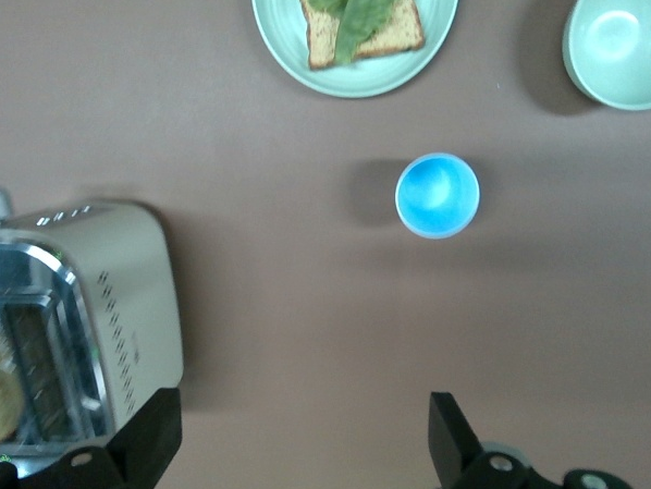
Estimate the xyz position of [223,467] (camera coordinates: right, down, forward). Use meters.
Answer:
(-0.145, 0.318, 0.591)

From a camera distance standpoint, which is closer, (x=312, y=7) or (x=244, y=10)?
(x=312, y=7)

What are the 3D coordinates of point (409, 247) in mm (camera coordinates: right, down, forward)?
(98, 4, 491)

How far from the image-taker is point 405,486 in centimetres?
57.6

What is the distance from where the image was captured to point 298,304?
51.9cm

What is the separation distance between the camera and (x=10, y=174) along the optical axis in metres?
0.500

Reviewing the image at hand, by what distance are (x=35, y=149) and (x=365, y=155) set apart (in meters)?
0.379

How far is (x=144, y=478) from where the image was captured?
0.399 feet

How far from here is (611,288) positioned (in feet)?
1.594

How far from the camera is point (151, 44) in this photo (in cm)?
45.3

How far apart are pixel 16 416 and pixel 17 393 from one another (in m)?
0.025

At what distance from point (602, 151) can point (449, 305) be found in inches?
9.29

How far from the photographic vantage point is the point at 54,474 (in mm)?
100

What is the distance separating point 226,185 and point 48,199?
0.218m

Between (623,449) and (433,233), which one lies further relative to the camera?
(623,449)

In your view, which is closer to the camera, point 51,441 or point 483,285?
point 51,441

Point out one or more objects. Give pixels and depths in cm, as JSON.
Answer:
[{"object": "toaster", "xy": [131, 305], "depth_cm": 40.5}]

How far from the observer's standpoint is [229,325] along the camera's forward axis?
1.747 feet
